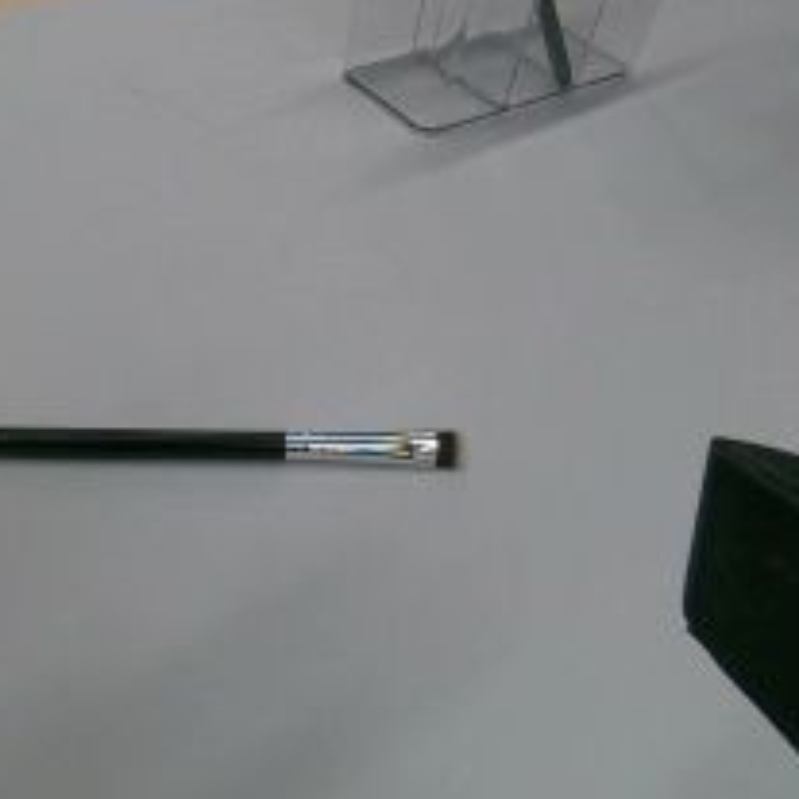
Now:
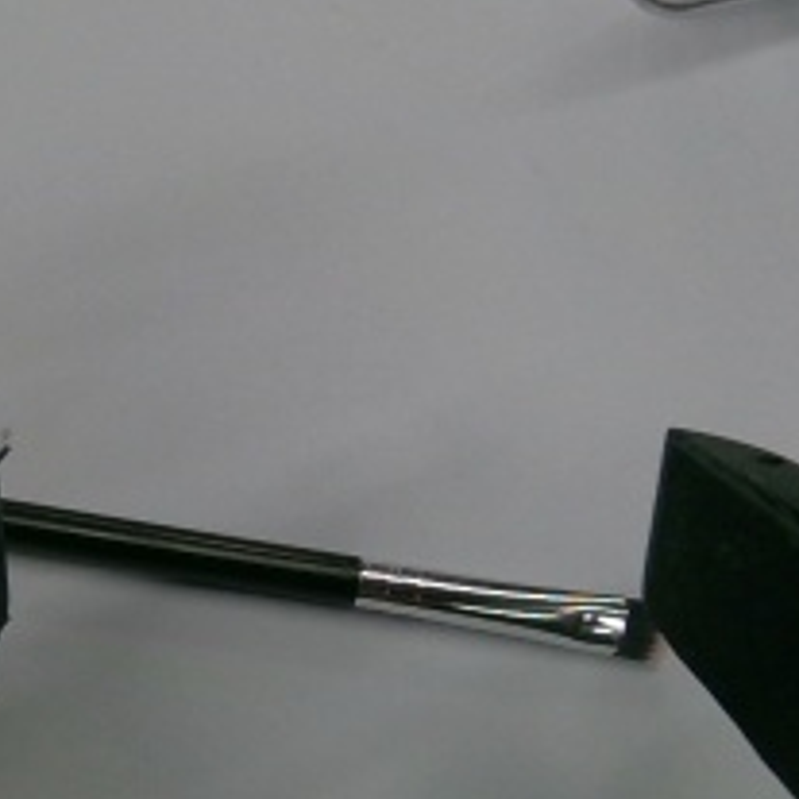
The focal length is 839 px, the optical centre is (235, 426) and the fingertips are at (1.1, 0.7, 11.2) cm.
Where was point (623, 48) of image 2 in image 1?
[406, 156]
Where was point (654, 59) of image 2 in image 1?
[424, 161]
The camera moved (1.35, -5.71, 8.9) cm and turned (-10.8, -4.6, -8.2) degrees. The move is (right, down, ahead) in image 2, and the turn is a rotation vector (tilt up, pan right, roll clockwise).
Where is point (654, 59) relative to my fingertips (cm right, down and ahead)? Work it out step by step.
Match in image 1: (424, 161)
Lens distortion: small
Without the rotation = (424, 161) rotated by (10.8, 4.6, 8.2) degrees = (567, 4)
Shift in x = 567 - 654 = -87 px
Pixels from centre = 567 - 235 = 332 px
Depth = (focal length * move right - pixels from centre * move ahead) / shift = (839 * 1.35 - 332 * 8.9) / (-87) = (1132.65 - 2954.8) / (-87) = -1822.15 / (-87) = 20.9 cm
Right of the camera = (x - centre x) * depth / focal length = (654 - 235) * 20.9 / 839 = 10.4 cm
Down from the camera = (y - centre y) * depth / focal length = (59 - 426) * 20.9 / 839 = -9.1 cm
Offset = (right, down, depth) - fingertips = (10.4, -9.1, 20.9) - (1.1, 0.7, 11.2) = (9.3, -9.8, 9.7) cm
Would the fingertips close on that exact spot? no
